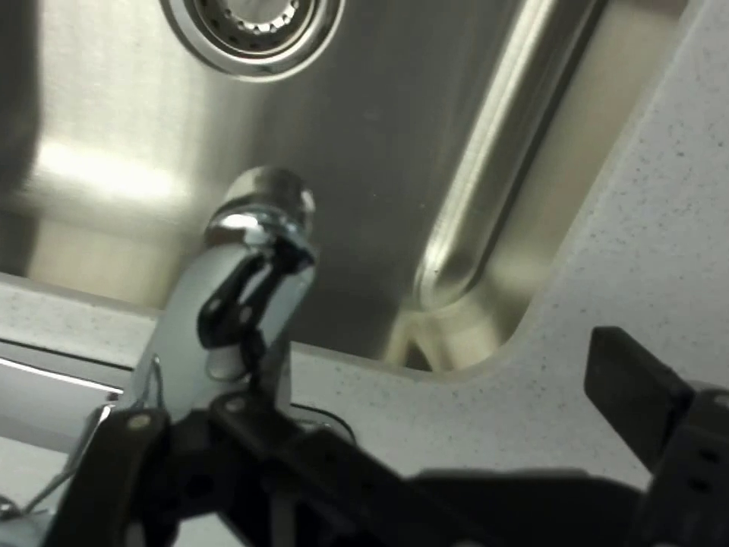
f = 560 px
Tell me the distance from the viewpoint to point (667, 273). Approximately 11.5 inches.
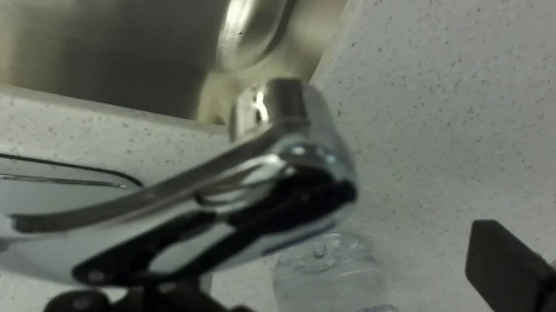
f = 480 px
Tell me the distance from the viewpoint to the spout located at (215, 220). Approximately 4.0 inches.
